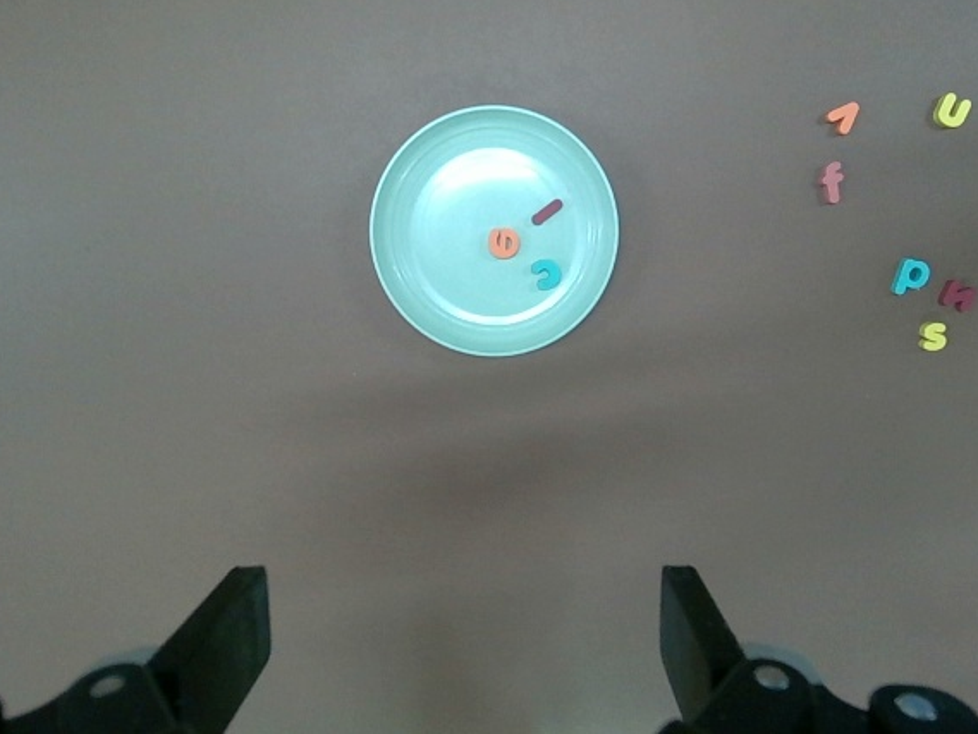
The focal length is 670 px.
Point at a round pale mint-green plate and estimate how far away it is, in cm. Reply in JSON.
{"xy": [487, 167], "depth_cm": 53.7}
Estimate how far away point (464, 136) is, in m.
0.53
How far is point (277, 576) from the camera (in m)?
0.60
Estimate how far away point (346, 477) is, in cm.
58.5
